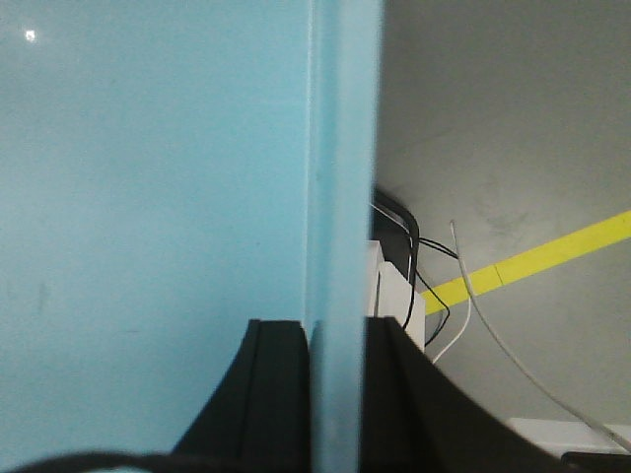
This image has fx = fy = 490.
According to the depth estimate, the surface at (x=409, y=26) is 1013 mm from the camera.
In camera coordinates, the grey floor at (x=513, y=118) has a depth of 955 mm.
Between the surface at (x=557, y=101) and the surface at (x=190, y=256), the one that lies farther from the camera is the surface at (x=557, y=101).
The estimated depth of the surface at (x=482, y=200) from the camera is 966 mm.
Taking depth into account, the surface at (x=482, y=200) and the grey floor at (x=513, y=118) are 169 mm apart.
